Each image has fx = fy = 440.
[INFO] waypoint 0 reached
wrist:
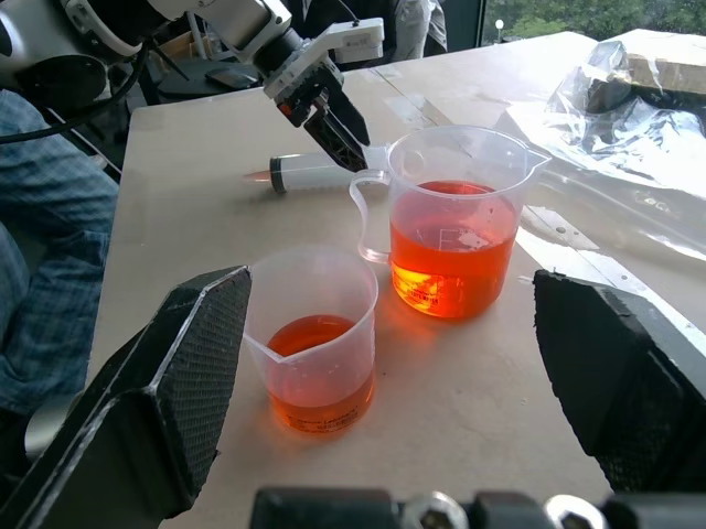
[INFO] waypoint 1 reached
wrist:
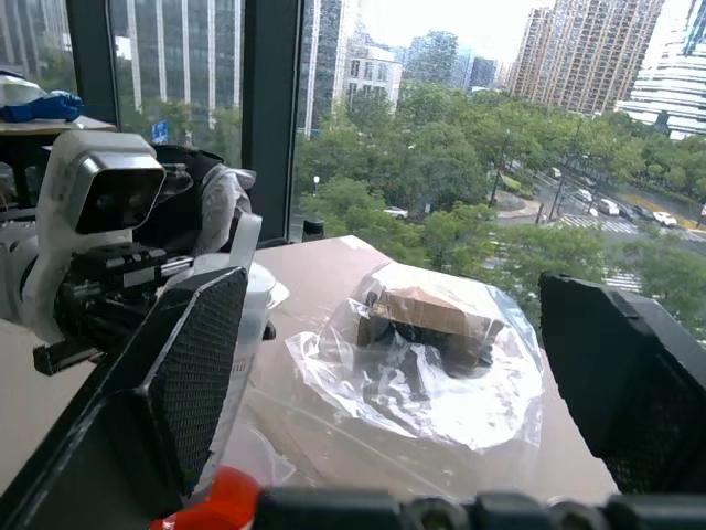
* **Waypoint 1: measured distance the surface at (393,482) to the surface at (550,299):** 0.328m
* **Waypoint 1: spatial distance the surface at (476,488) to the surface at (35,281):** 0.349m
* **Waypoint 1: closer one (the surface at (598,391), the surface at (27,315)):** The surface at (598,391)
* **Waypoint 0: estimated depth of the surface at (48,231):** 0.826m
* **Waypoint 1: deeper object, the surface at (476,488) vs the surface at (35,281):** The surface at (476,488)
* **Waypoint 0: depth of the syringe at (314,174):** 0.422m
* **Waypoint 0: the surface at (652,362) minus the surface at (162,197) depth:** -0.400m
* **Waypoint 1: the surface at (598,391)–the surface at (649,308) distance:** 0.017m
